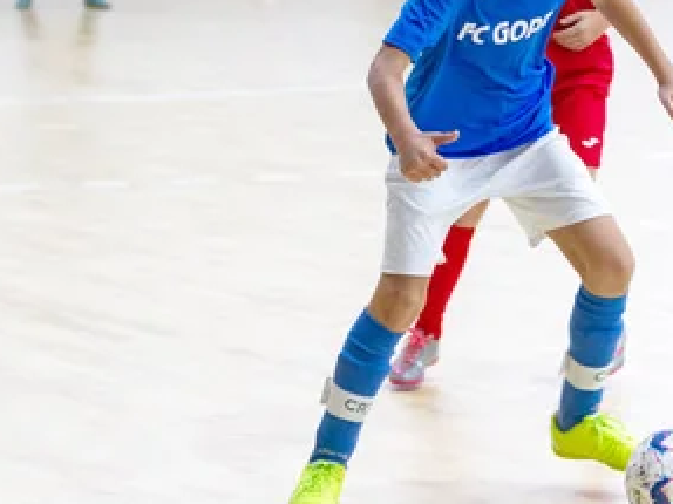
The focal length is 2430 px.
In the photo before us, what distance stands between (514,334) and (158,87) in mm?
5573

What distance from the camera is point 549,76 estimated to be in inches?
209

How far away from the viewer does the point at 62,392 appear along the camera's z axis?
20.0 feet

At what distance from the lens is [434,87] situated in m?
5.00

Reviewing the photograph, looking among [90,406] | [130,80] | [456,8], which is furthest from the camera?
[130,80]

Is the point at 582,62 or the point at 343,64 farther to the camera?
the point at 343,64

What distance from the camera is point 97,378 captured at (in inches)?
245

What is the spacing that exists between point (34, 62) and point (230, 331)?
6570 millimetres

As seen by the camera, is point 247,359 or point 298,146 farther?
point 298,146

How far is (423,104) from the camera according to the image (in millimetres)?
5019

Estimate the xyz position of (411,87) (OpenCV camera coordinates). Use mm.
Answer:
(157, -343, 5065)

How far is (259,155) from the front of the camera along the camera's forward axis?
32.5 ft

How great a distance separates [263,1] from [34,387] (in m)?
10.7

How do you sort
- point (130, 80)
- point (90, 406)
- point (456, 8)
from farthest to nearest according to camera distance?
point (130, 80) > point (90, 406) > point (456, 8)

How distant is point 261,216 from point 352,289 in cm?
127

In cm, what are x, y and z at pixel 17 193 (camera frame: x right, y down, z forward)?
(-118, -22, 902)

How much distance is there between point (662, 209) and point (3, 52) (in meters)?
5.87

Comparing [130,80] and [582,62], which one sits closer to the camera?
[582,62]

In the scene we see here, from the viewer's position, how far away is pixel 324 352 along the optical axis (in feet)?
21.3

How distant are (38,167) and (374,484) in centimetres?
455

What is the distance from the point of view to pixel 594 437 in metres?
5.30

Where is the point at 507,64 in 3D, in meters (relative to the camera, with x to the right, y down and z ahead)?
(0.35, -0.39, 5.00)

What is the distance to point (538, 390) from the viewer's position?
6.11 m
